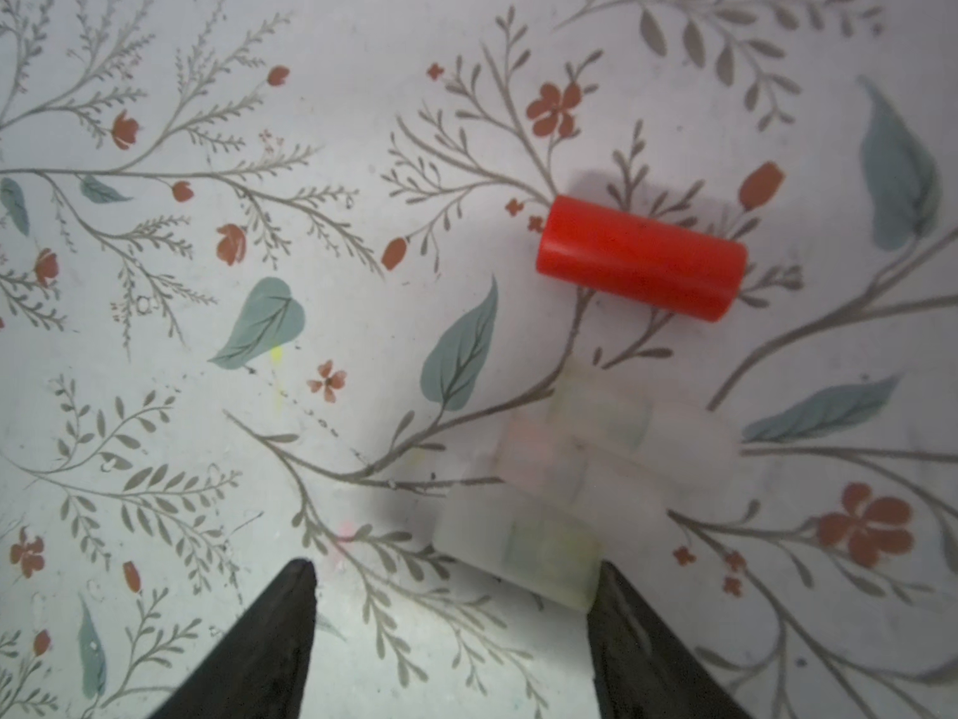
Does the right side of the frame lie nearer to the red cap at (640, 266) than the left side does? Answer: yes
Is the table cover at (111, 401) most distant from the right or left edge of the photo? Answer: right
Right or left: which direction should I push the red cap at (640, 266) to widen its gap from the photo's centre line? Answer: right
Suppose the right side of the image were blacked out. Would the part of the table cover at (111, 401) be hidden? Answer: no
